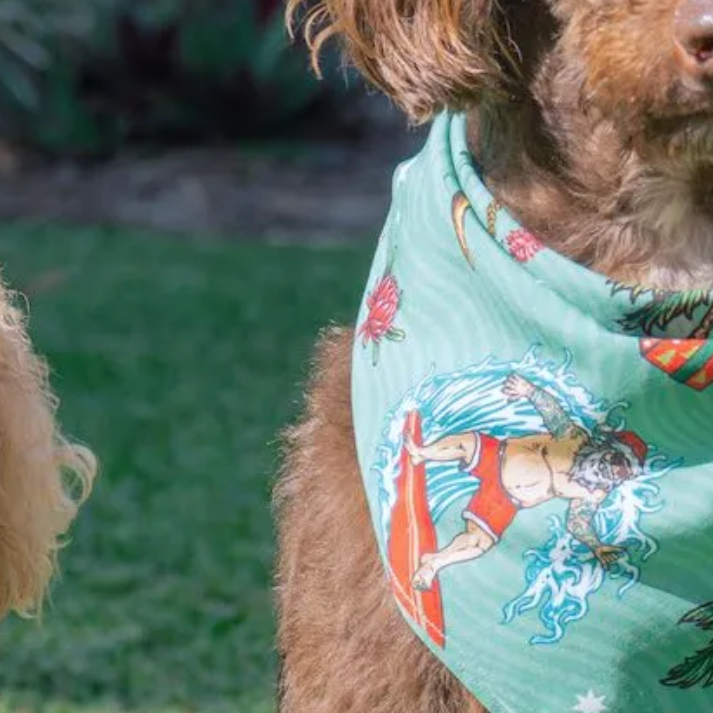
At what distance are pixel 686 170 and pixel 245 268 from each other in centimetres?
547

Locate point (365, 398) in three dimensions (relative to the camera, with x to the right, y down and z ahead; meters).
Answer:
(0.01, 0.04, 2.49)

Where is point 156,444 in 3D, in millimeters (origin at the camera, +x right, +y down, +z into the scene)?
(-504, 224, 6152)

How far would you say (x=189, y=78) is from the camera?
8.88 metres

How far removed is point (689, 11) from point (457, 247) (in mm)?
393

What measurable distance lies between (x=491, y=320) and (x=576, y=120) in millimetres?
210

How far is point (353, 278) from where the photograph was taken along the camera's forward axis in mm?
7689

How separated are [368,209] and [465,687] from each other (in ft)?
20.4

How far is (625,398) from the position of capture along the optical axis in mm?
2376

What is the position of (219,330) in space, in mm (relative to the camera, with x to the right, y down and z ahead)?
(-400, -76, 7122)

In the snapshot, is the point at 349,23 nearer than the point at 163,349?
Yes

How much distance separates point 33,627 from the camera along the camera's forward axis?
4973 millimetres

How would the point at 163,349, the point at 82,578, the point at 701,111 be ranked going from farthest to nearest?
the point at 163,349, the point at 82,578, the point at 701,111

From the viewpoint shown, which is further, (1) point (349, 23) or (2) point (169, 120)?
(2) point (169, 120)

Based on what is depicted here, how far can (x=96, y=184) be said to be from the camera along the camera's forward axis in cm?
865

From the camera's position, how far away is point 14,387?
2.63m

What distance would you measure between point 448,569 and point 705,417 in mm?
286

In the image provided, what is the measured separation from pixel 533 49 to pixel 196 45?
6.51m

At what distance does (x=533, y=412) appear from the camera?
2.39 metres

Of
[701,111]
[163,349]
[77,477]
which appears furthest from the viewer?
[163,349]

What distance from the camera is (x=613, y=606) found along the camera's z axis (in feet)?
7.81

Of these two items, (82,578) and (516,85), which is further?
(82,578)

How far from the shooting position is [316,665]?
2.49m
